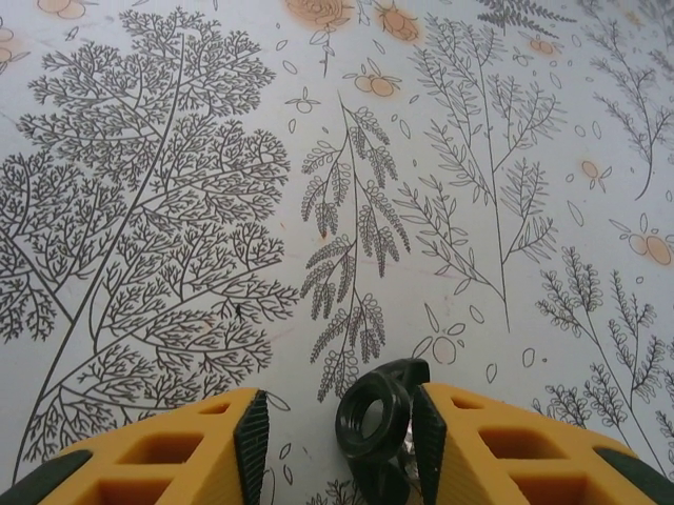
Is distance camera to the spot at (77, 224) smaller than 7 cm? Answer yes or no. No.
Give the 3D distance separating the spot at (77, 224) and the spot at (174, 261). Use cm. Somewhere around 2.8 cm.
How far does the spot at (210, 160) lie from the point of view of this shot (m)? 0.132 m, roughly.
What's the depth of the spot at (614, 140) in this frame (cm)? Somewhere near 19.3 cm.
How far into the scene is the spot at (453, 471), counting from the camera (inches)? The spot at (453, 471) sits about 2.6 in away.
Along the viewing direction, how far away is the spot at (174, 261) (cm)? About 11.4 cm.
